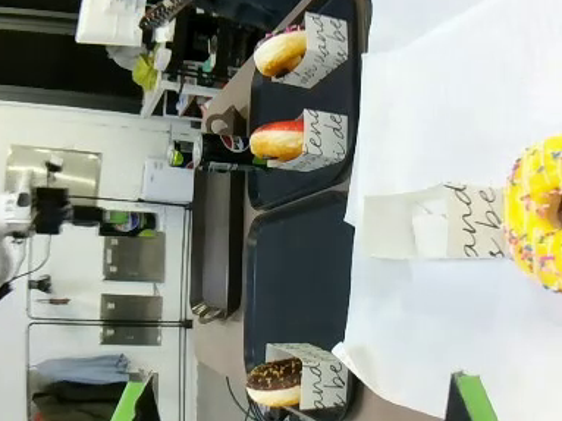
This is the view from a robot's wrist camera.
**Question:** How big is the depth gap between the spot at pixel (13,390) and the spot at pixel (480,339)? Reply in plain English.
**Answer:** The spot at pixel (13,390) is farther by 276.2 centimeters.

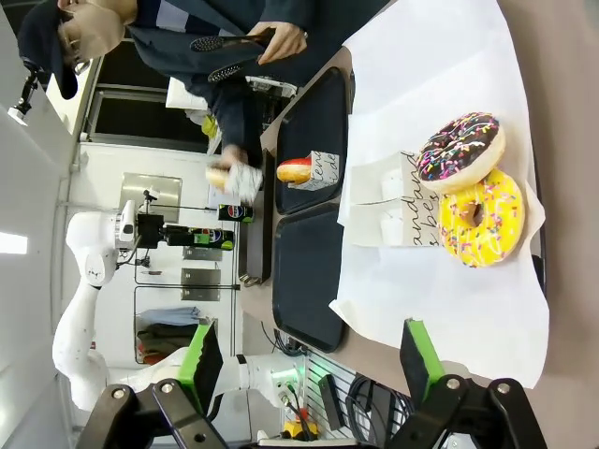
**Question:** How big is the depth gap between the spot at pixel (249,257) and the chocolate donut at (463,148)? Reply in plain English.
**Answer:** The spot at pixel (249,257) is farther by 77.4 centimeters.

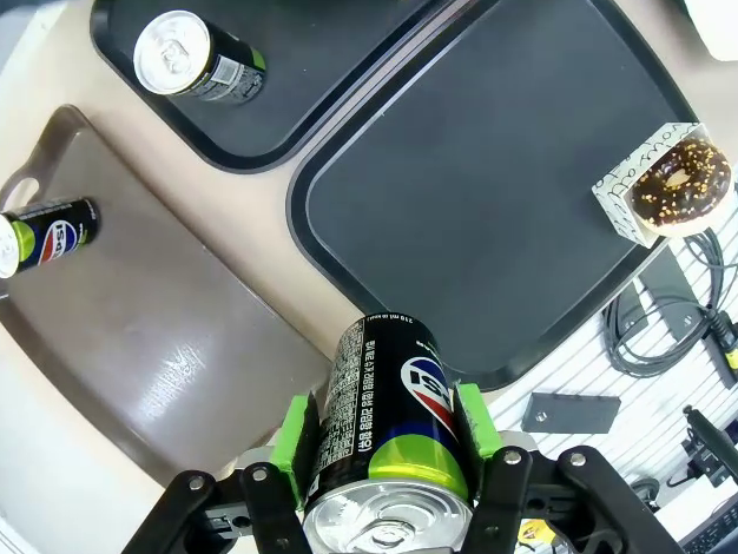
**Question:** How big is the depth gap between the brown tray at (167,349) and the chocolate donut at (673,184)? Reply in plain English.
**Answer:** The brown tray at (167,349) is farther by 13.1 centimeters.

